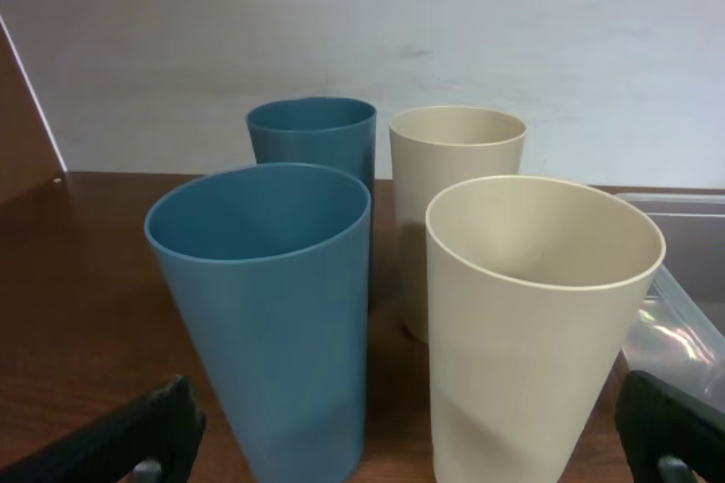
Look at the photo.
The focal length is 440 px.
[request] Relative to the gripper, is the blue cup at x=258, y=230 on the left? Answer in JSON.
[reply] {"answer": true}
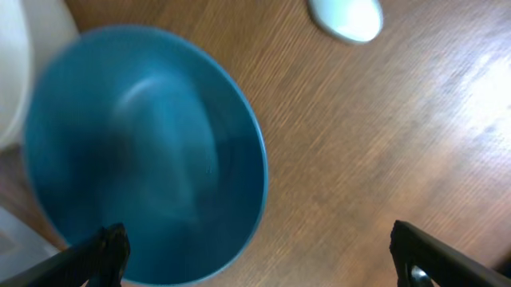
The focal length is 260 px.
[request] Relative to the gripper, is the blue bowl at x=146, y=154 on the left? Answer in JSON.
[reply] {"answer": true}
